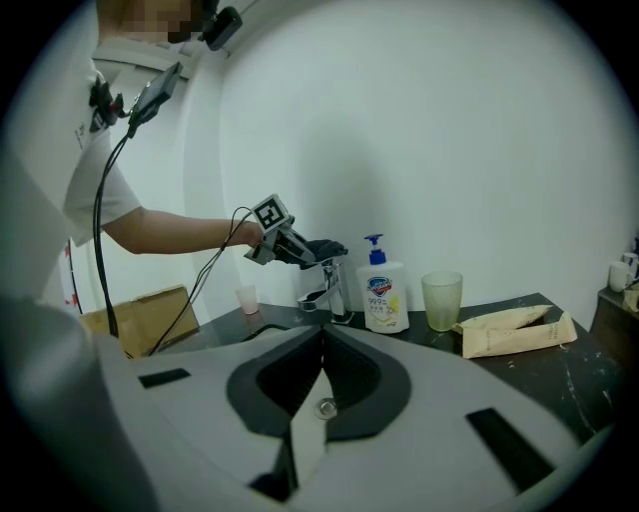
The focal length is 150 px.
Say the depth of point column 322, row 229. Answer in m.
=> Approx. 0.435m.
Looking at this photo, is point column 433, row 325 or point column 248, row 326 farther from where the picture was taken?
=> Point column 248, row 326.
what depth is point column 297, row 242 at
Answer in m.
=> Approx. 0.346m.
